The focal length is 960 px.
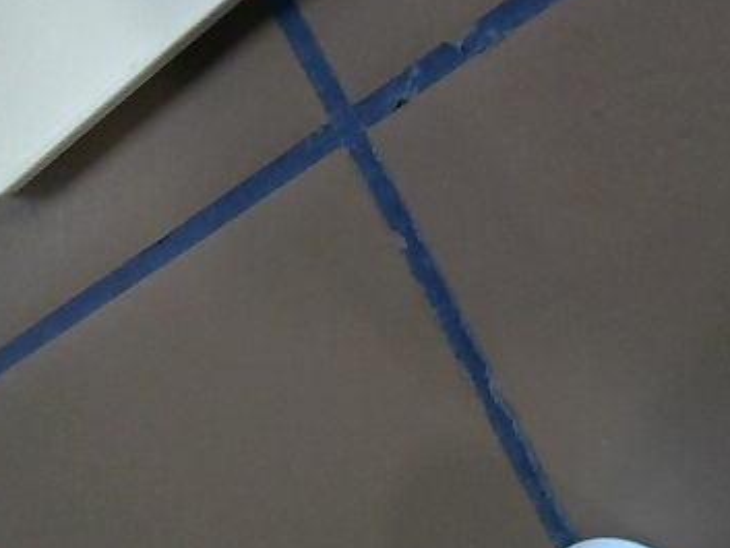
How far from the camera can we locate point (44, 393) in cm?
42.0

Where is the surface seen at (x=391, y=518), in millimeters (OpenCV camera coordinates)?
(10, 87, 347)

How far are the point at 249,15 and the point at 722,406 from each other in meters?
0.21

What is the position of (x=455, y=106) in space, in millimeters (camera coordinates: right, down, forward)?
(30, -55, 313)

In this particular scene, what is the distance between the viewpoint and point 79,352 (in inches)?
16.06

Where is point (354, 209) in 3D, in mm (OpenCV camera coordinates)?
(-3, -23, 337)

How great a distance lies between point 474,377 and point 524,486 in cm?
4.0

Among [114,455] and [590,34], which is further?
[114,455]

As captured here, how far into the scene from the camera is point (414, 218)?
1.070 feet

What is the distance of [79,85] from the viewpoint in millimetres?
386

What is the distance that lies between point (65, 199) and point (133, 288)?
0.156 feet

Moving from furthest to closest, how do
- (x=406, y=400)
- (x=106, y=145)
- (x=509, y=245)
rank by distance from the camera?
(x=106, y=145), (x=406, y=400), (x=509, y=245)

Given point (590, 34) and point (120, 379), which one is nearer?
point (590, 34)

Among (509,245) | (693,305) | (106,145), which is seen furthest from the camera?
(106,145)

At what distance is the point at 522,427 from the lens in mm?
317

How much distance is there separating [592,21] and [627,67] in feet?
0.06

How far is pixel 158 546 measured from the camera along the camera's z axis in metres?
0.40

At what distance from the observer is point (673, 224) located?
28.4cm

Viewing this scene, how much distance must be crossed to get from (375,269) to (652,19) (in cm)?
12.6

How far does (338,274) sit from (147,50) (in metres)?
0.11

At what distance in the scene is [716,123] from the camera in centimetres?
27.4

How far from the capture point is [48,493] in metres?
0.43

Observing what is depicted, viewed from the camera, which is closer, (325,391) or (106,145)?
(325,391)
